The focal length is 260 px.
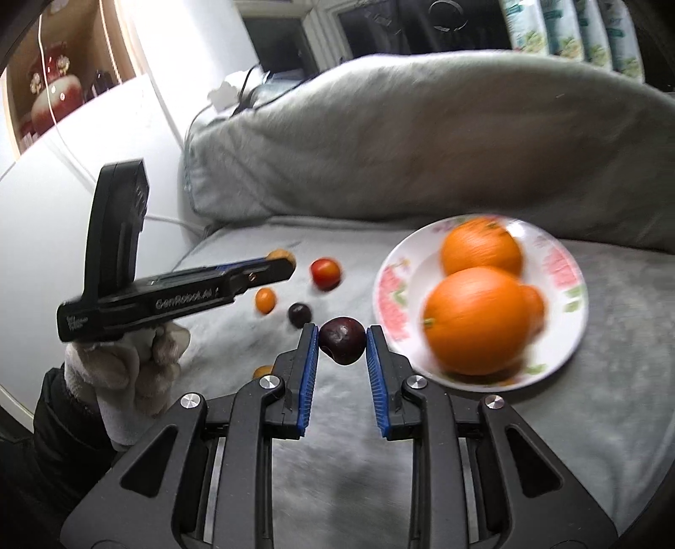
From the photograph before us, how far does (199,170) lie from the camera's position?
1.343 feet

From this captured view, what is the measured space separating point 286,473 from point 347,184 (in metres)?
0.295

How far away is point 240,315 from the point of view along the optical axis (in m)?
0.286

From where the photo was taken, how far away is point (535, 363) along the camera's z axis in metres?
0.123

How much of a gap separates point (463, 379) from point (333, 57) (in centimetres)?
110.3

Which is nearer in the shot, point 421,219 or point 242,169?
point 421,219

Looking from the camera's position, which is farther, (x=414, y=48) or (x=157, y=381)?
(x=414, y=48)

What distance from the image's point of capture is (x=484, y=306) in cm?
11.3

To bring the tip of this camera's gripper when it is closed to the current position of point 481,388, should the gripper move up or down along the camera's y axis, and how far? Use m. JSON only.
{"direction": "down", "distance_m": 0.034}

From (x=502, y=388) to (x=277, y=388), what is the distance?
12.6 centimetres

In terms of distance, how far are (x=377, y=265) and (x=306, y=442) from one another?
7.35 inches

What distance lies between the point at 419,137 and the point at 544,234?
0.496ft

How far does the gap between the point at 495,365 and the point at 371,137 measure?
0.228 m

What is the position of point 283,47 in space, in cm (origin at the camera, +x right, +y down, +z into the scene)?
(-19.8, -77.5, 65.9)

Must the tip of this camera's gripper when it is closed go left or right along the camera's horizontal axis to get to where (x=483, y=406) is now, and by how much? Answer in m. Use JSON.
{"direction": "right", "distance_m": 0.045}

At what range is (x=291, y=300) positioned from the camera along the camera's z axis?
0.912 ft

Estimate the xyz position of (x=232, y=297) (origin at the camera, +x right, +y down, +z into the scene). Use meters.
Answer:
(-0.062, 0.018, 0.143)

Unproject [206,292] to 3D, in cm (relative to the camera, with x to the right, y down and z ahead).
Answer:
(-7.3, 1.4, 13.0)

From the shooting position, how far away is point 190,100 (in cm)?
39.6

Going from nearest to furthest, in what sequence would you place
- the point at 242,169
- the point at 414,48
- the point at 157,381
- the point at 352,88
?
the point at 157,381, the point at 352,88, the point at 242,169, the point at 414,48

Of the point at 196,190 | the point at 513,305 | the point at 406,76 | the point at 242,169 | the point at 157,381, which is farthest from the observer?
the point at 196,190

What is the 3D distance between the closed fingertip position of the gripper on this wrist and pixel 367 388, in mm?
77

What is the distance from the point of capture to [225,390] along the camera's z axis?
21.0 cm

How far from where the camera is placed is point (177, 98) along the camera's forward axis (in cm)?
36.9

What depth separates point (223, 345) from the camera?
0.256m

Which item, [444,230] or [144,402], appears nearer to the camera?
[144,402]

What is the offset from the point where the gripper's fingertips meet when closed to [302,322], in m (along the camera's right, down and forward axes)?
(-0.036, 0.016, 0.112)
